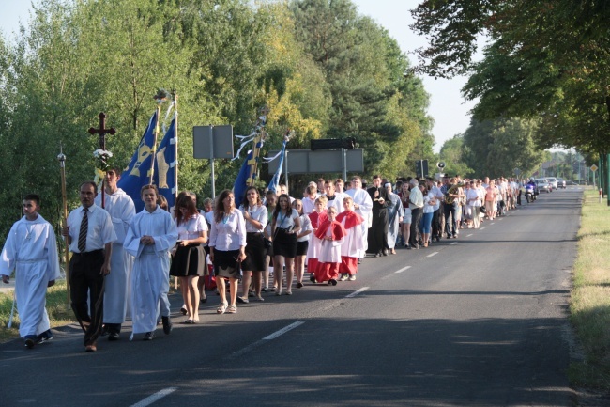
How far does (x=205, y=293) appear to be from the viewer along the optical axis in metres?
17.4

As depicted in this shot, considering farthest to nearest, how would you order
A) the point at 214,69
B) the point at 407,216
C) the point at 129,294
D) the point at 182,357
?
1. the point at 214,69
2. the point at 407,216
3. the point at 129,294
4. the point at 182,357

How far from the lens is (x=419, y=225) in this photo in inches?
1192

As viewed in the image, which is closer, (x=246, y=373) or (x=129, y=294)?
(x=246, y=373)

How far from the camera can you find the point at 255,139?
21.1 m

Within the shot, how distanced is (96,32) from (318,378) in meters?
34.6

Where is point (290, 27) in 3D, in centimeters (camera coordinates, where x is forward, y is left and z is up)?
(6300, 94, 1130)

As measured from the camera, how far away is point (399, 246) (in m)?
30.2

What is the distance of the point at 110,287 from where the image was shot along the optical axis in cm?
1239

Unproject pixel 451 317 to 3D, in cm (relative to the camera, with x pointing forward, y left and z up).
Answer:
(1345, -202, -156)

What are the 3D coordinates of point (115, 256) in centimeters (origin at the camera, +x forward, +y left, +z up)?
(1256, 243, -67)

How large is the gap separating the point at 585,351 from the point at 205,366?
4.07 meters

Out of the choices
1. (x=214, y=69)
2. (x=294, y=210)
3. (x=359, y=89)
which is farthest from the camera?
(x=359, y=89)

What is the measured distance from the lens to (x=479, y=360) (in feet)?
33.1

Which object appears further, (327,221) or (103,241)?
(327,221)

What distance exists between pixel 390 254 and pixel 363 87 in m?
47.0

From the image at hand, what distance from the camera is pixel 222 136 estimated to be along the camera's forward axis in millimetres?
20656

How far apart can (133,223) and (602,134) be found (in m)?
17.9

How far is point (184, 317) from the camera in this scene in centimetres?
1445

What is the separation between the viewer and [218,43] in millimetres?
51344

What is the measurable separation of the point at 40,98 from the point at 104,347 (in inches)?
1194

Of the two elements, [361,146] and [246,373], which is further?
[361,146]

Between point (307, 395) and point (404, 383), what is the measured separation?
3.30 feet
